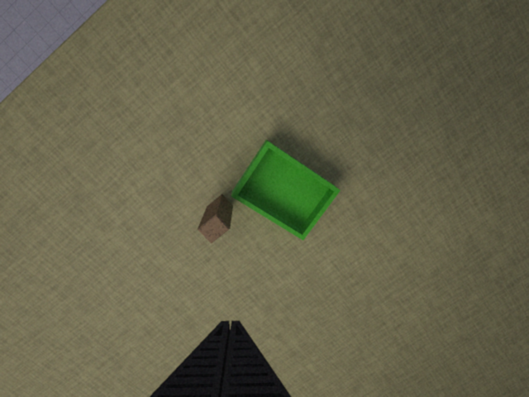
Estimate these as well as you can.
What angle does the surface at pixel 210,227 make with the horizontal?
Roughly 1 deg
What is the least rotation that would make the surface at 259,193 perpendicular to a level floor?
Roughly 90 deg
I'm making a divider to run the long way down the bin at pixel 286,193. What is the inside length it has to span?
Roughly 6.2 centimeters
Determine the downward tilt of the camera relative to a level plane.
Roughly 74 deg
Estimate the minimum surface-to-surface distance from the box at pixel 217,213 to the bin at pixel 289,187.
Roughly 0.8 centimeters
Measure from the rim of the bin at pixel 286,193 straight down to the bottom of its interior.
Roughly 1.3 centimeters
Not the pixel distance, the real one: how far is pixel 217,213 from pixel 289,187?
Roughly 7.2 centimeters
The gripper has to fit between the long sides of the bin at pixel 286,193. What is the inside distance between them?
Roughly 4.4 centimeters
